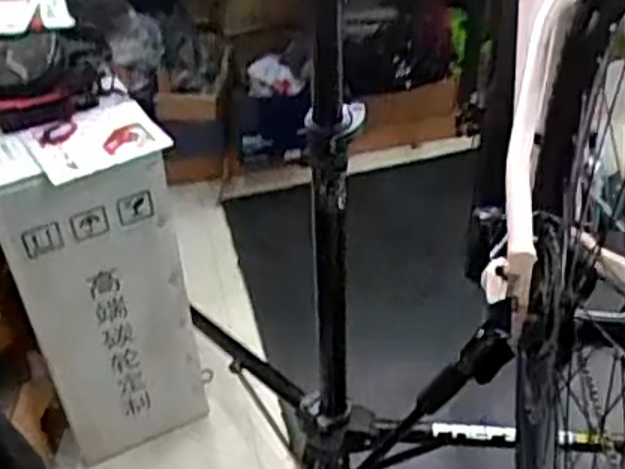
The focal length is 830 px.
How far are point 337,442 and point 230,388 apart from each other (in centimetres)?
44.8

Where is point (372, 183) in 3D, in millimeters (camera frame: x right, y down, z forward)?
(174, -148, 2423)

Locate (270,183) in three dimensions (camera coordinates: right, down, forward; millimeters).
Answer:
(-110, -134, 2191)

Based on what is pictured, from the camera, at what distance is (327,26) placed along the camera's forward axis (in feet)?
3.128

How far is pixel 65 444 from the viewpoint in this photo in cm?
160.9

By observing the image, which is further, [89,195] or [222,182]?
[222,182]

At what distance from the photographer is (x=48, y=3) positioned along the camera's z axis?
4.896 ft

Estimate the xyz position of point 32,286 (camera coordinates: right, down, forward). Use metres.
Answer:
(-0.448, 0.084, 1.332)

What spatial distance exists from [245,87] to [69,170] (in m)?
0.861

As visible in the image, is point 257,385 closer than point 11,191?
No

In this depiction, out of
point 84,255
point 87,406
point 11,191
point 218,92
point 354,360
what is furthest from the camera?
point 218,92

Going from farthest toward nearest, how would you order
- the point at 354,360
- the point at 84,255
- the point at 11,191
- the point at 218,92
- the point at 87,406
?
the point at 218,92 → the point at 354,360 → the point at 87,406 → the point at 84,255 → the point at 11,191

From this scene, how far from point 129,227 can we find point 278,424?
514 mm

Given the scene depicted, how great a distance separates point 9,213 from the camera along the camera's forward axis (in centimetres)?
120.7

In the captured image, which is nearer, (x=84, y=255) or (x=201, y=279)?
(x=84, y=255)

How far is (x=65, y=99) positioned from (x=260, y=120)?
2.588 ft

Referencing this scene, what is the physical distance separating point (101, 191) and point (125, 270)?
0.596 feet

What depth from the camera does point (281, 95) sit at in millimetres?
2009

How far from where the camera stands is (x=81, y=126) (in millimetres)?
1286

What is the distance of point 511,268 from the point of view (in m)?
0.620

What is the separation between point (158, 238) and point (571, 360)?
860mm

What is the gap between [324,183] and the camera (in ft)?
3.547

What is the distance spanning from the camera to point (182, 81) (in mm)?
2024
